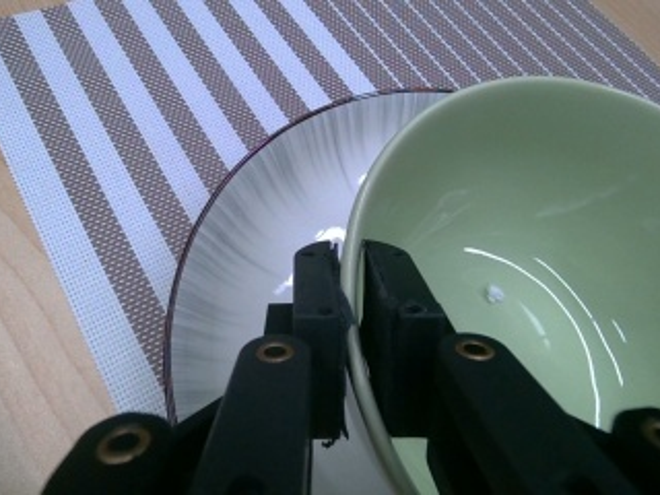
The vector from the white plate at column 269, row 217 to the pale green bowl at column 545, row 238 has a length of 100 mm.
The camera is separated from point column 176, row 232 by 162 mm.
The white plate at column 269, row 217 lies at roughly 152 mm from the camera.
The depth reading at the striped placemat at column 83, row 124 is 174 mm.
